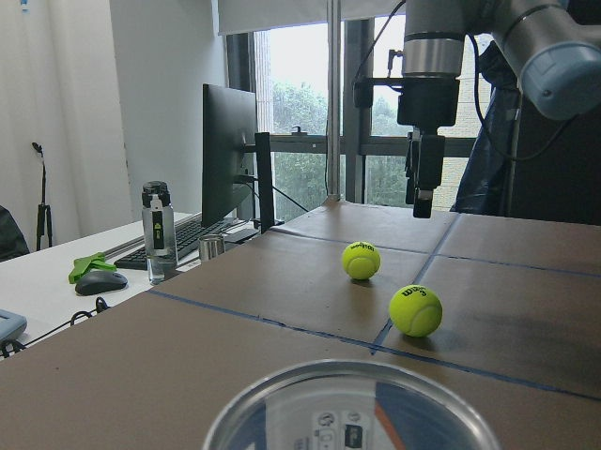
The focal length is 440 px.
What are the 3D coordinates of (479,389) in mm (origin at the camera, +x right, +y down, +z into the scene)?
(193, 176, 472)

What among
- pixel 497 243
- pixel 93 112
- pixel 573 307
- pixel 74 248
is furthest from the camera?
pixel 93 112

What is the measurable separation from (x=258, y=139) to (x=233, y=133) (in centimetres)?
7.8

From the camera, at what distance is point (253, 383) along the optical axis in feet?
1.599

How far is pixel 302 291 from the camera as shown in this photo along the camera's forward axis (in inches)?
28.98

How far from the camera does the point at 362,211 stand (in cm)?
130.1

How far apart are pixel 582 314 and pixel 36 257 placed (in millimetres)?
1323

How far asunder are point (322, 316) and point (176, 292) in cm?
26.1

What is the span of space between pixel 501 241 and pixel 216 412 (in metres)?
0.793

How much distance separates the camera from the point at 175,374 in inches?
20.01

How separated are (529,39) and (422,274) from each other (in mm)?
444

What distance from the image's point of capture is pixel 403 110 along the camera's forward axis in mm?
520

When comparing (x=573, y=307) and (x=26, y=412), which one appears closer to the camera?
(x=26, y=412)

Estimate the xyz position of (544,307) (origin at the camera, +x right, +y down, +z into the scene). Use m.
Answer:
(0.369, 0.121, 0.662)

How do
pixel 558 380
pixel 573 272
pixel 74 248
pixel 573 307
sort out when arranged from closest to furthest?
pixel 558 380 → pixel 573 307 → pixel 573 272 → pixel 74 248

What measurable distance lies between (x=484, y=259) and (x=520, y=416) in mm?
490

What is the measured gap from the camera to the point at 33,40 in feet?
7.604

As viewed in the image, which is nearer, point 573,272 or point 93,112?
point 573,272

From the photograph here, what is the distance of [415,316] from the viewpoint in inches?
21.78

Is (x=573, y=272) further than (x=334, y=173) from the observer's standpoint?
No

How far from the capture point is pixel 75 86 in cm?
237.8

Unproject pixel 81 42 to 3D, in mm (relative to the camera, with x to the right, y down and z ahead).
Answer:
(-1156, -975, 2291)

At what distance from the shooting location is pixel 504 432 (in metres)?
0.407
